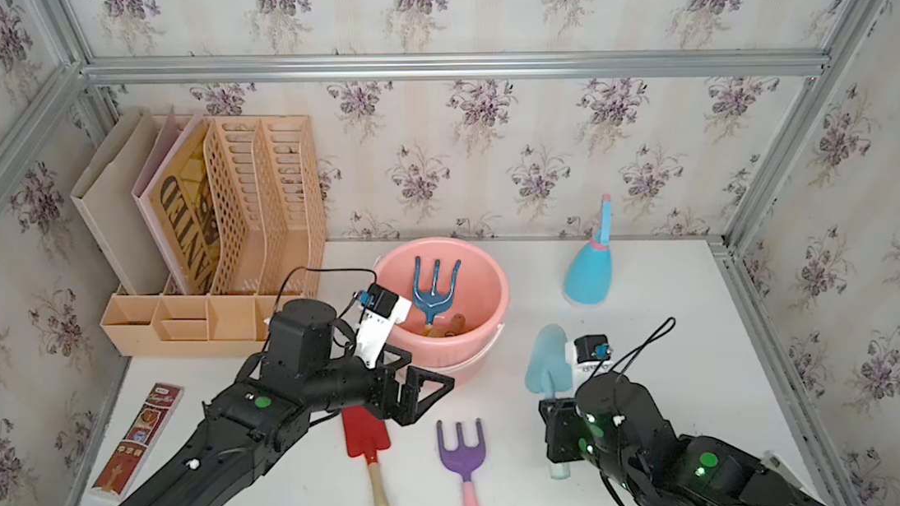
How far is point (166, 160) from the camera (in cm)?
91.4
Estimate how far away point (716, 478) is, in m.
0.538
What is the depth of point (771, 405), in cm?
99.7
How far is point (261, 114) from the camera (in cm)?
105.5
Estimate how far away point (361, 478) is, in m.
0.916
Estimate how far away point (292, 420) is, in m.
0.586
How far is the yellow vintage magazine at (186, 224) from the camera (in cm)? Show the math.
Endpoints: (177, 156), (195, 291)
Real span ≈ 22.6 cm
Span in pixels = sqrt((195 - 177)^2 + (291 - 156)^2) = 136 px
Focal length ≈ 600 px
Distance = focal length * real span / span in pixels = 600 * 22.6 / 136 = 99.7 cm
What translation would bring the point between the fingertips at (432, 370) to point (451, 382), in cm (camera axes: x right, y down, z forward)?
2.3, 0.9, -4.5
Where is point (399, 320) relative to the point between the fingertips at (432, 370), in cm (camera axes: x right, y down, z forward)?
-3.9, -6.7, -6.6
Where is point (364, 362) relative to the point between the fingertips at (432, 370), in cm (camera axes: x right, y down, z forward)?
-7.8, -1.8, -7.2
